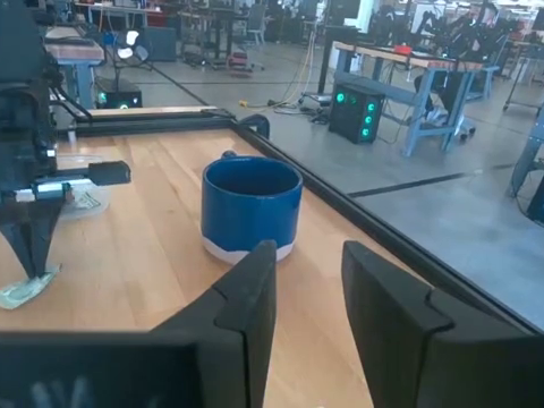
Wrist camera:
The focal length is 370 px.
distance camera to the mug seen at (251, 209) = 33.6 cm
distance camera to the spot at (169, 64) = 488.2 cm
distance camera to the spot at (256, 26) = 485.5 cm
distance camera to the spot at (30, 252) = 30.6 cm
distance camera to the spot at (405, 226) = 210.7 cm
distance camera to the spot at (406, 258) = 40.2 cm
